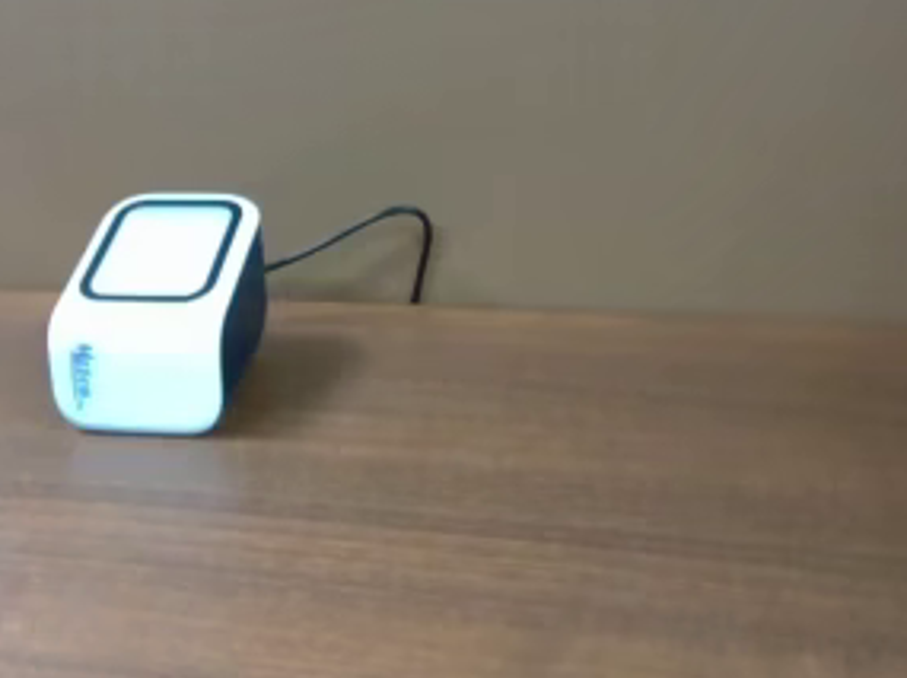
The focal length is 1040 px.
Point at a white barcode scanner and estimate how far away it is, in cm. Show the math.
Location: (157, 326)
Opposite edges: (52, 315), (262, 315)
Apparent size = 262 - 52 = 210 px
Actual size ~ 10.4 cm
Distance = focal length * actual size / apparent size = 1040 * 10.4 / 210 = 51.5 cm
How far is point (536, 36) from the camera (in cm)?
56.6
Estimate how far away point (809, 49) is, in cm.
54.3
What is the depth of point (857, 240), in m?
0.582
